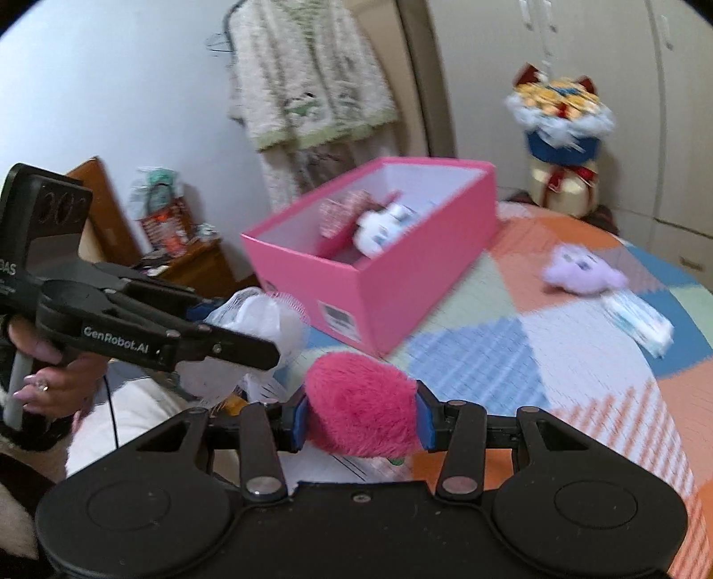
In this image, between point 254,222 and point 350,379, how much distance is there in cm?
168.8

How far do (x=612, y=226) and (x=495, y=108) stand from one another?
19.70 inches

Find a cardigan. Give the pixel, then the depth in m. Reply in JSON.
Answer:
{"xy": [311, 80], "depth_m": 0.888}

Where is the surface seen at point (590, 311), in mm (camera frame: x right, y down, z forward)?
(250, -3, 300)

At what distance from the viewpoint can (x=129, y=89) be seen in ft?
3.040

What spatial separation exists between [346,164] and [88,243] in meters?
1.232

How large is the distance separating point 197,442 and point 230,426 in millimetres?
21

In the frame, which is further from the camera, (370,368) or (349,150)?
(349,150)

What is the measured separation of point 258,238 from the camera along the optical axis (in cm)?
40.1

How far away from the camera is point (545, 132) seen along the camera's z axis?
57.0cm

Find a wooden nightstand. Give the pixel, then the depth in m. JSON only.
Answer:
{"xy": [187, 258], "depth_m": 1.120}

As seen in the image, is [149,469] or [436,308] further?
[436,308]

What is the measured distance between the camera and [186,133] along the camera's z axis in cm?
120.5

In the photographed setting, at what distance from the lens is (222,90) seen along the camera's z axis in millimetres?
1216

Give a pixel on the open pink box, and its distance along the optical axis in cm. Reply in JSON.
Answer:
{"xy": [401, 285], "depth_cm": 30.7}

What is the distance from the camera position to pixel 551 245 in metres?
0.418

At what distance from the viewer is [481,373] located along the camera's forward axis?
0.287 meters

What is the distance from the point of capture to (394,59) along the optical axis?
0.984 metres

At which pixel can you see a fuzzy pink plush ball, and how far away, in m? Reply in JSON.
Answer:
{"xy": [361, 401], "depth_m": 0.121}

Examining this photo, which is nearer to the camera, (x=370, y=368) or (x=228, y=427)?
(x=228, y=427)

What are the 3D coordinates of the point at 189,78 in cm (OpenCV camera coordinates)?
(-78.1, -107.6, 107.8)
